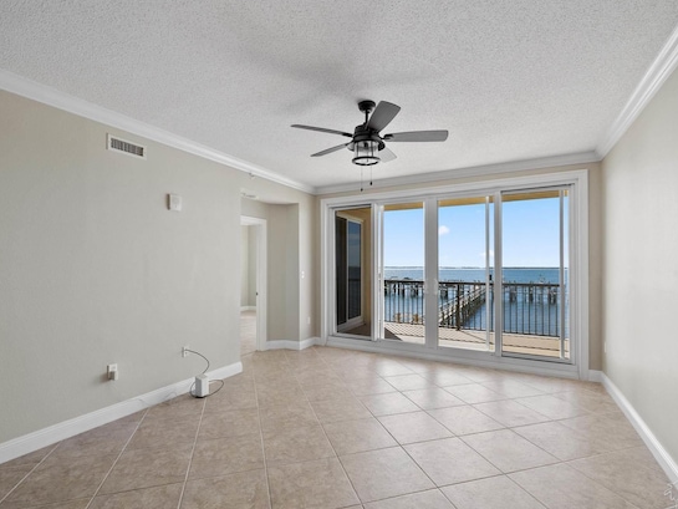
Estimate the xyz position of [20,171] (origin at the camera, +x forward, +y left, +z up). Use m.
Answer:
(2.40, 2.28, 0.59)

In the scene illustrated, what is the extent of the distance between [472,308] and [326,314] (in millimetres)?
2323

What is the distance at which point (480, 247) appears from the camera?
470cm

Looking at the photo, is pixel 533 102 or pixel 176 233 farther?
pixel 176 233

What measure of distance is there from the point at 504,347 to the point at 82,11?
5.38m

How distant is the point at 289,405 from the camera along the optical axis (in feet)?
10.8

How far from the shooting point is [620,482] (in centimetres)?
210

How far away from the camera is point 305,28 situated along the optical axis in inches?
73.6

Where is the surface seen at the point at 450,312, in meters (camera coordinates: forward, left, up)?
(5.35, -1.76, -0.93)

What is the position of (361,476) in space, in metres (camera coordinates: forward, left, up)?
(2.16, -0.14, -1.42)

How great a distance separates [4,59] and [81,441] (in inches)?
107

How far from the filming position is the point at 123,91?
2.57m

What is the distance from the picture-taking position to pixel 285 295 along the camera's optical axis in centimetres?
545

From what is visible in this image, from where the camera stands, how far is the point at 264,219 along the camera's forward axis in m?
5.44

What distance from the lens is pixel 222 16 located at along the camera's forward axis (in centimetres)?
179

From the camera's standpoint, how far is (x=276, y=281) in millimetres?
5490

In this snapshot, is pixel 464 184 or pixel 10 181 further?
pixel 464 184

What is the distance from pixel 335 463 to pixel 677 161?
9.54ft

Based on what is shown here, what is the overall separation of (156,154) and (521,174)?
428 centimetres

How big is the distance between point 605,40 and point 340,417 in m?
3.27

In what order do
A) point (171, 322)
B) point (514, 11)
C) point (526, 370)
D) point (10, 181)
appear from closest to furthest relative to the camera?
point (514, 11) → point (10, 181) → point (171, 322) → point (526, 370)

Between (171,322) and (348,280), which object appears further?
(348,280)

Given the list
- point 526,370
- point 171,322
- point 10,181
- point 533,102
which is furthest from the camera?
point 526,370
